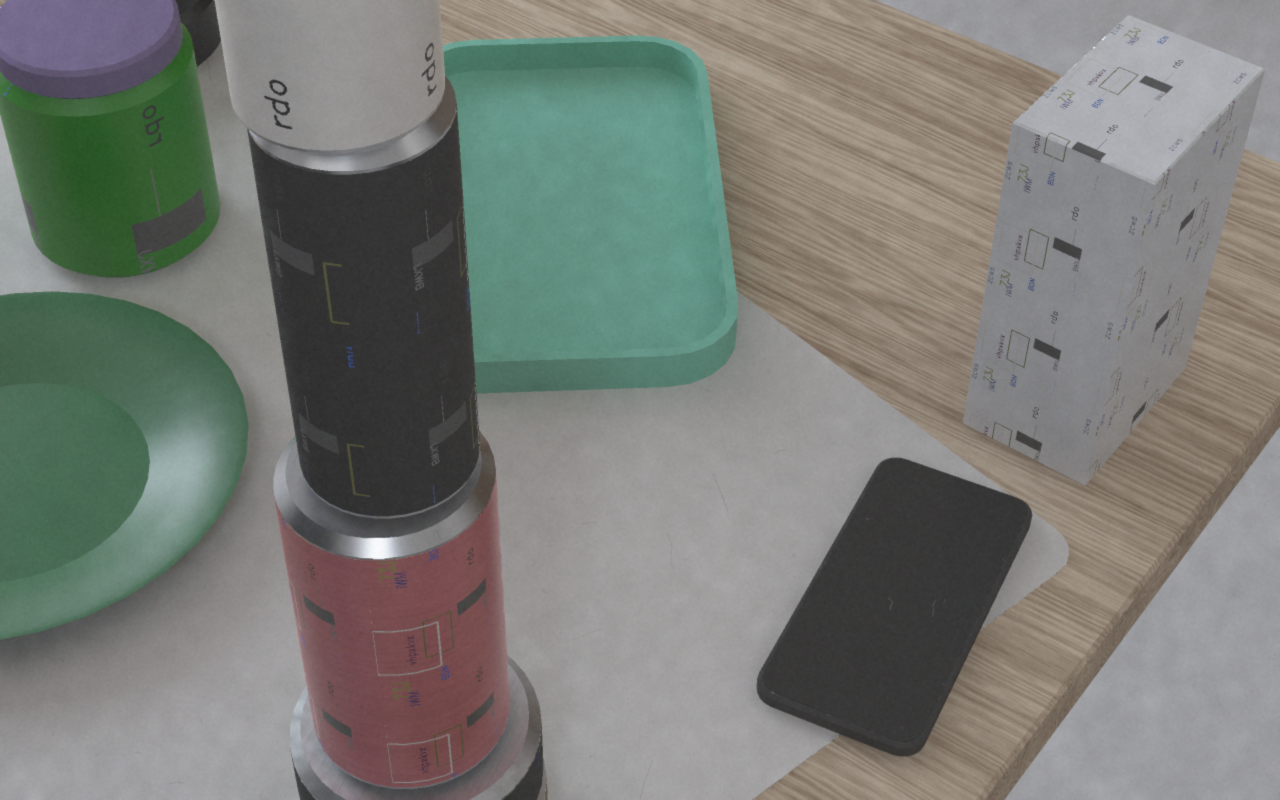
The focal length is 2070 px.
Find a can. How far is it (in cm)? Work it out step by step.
Location: (375, 316)
Edges: (277, 319), (469, 289)
Size in pixels = √((469 - 277)² + (319 - 289)²) = 194 px
Real size ≈ 5.2 cm
Depth = focal length × real size / size in pixels = 2070 × 5.2 / 194 = 55.5 cm
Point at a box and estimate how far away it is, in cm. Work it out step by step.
Location: (1106, 243)
Edges: (1041, 462), (1157, 26)
Size in pixels = √((1157 - 1041)² + (462 - 26)²) = 451 px
Real size ≈ 18.7 cm
Depth = focal length × real size / size in pixels = 2070 × 18.7 / 451 = 85.8 cm
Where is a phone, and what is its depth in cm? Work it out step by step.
Location: (895, 606)
Edges: (820, 566), (974, 641)
Size in pixels = √((974 - 820)² + (641 - 566)²) = 171 px
Real size ≈ 6.8 cm
Depth = focal length × real size / size in pixels = 2070 × 6.8 / 171 = 82.3 cm
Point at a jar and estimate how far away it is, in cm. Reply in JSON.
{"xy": [107, 132], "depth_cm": 89.8}
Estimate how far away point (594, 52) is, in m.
1.071
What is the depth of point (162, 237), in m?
0.948
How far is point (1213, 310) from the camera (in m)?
0.952
